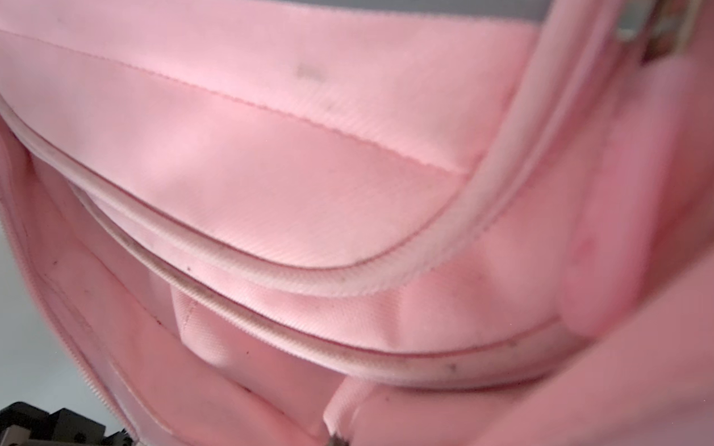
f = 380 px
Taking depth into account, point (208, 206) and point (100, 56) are forty-seven millimetres apart.
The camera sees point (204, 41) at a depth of seventy-four millimetres.
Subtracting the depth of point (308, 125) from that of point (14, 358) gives four hundred sixty-six millimetres.
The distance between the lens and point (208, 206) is eighty-three millimetres.
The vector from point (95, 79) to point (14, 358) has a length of six hundred forty-five millimetres.
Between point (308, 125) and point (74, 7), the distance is seventy-one millimetres.
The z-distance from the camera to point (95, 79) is ninety-eight millimetres.
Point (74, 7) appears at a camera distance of ninety-two millimetres.
